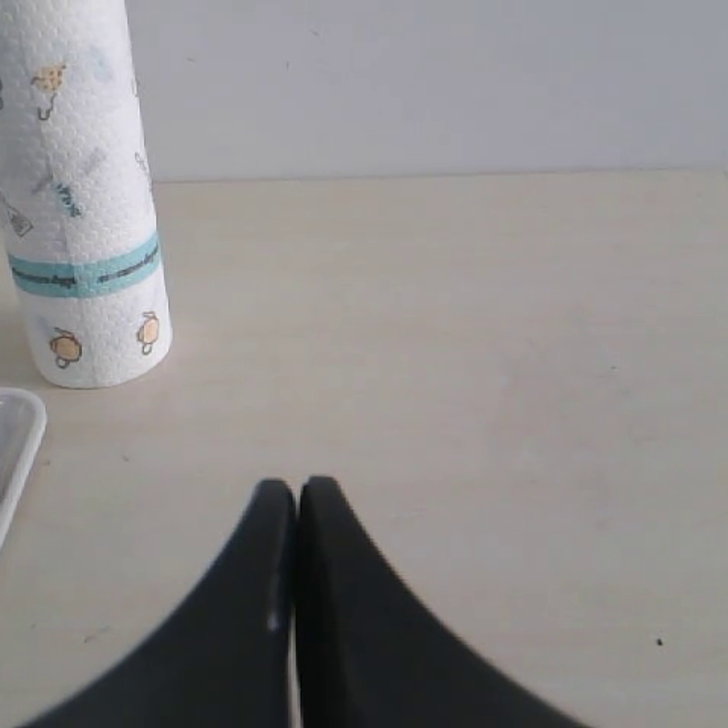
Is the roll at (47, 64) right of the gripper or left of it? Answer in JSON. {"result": "left"}
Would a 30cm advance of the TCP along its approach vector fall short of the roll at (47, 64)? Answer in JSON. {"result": false}
